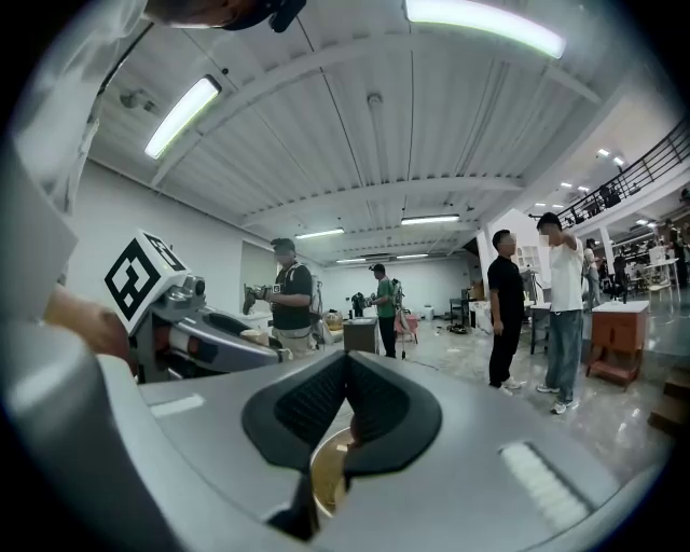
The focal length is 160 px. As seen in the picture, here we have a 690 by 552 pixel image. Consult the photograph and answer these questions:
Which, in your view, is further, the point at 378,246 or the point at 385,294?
the point at 378,246

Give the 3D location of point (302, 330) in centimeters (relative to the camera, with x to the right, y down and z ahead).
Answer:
(-41.9, 53.1, 140.8)

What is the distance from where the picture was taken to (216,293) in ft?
8.539

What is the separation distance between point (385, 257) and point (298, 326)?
4289 millimetres

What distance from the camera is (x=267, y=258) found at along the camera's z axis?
3.967 metres

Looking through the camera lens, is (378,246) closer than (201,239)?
No

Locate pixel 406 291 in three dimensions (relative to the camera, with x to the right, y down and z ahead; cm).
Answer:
(196.3, 66.2, 530.3)

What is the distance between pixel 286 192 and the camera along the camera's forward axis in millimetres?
2426

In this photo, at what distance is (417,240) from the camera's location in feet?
15.680

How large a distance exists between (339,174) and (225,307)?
317.6 cm

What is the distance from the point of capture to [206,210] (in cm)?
226.4

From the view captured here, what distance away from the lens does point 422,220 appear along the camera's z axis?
2903 mm

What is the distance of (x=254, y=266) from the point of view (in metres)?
3.560

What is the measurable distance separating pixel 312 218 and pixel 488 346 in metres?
4.335

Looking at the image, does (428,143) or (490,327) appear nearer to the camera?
(428,143)

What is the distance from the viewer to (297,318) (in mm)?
1388

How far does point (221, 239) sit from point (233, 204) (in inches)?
30.91

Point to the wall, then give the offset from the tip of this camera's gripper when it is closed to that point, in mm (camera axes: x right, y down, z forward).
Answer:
(199,221), offset (-2729, -983, 2221)
